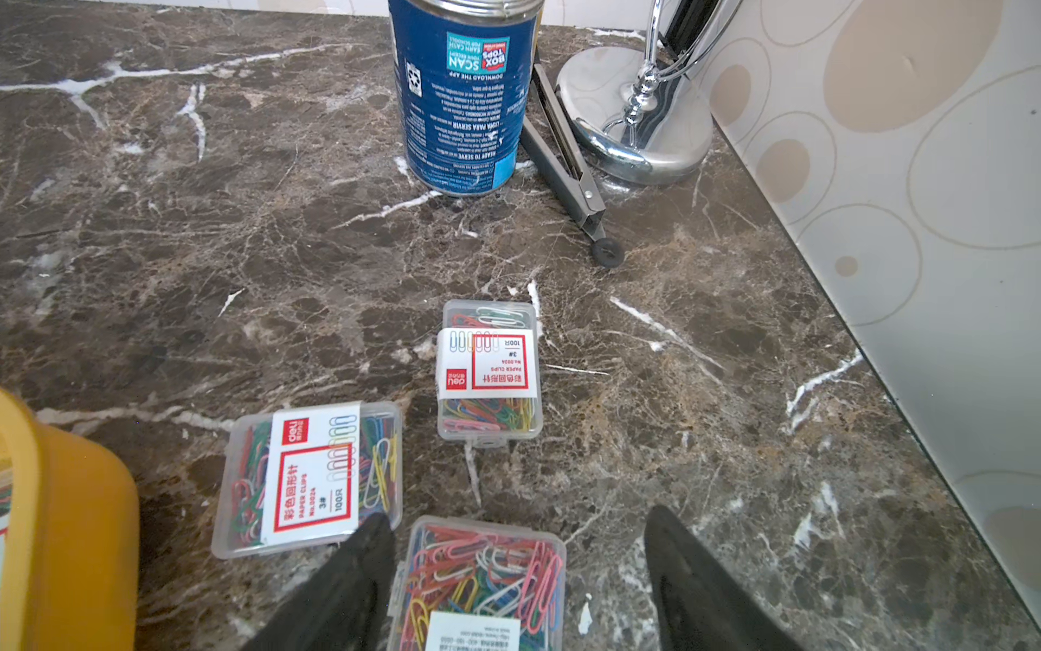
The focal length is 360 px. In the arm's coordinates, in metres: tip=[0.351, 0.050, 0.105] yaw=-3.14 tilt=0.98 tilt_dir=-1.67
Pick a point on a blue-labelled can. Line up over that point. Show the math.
Blue-labelled can: at (464, 44)
Going straight down, the gripper lands at: (494, 534)
Error right in the picture ≈ -0.032 m
Error up in the picture ≈ 0.195 m
Picture right, in the arm's axes = (cos(yaw), sin(yaw)) = (cos(-3.14), sin(-3.14)) = (-1.000, -0.002)
Picture up, in the arm's axes = (-sin(yaw), cos(yaw)) = (0.002, -1.000)
Move = error right × picture right + error up × picture up = -0.032 × (-1.000, -0.002) + 0.195 × (0.002, -1.000) = (0.032, -0.195) m
Target = tip + move = (0.351, 0.050) + (0.032, -0.195) = (0.383, -0.145) m
Length of the move = √(0.032² + (-0.195)²) = 0.198 m
Lined up already (within 0.02 m)? 0.198 ≥ 0.02, so no
